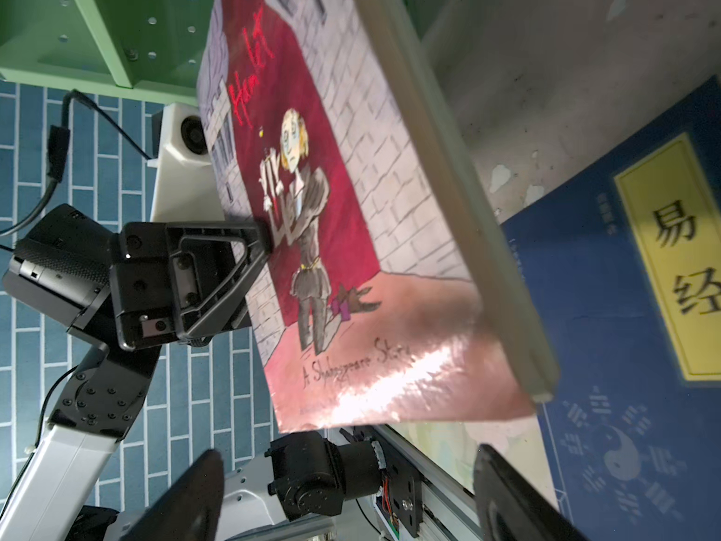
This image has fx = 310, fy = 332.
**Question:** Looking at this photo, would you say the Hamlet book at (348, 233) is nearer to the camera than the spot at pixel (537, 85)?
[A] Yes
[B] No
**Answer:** [A]

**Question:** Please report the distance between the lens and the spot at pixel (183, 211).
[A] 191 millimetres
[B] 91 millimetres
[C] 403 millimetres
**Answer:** [A]

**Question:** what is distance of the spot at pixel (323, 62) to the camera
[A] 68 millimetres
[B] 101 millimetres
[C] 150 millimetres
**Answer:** [B]

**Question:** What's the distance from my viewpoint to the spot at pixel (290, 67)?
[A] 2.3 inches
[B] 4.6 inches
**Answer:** [B]

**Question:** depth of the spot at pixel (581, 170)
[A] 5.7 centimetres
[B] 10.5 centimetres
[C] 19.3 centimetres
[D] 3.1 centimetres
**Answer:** [C]

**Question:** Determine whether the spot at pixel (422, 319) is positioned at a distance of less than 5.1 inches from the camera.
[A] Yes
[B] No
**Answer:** [A]

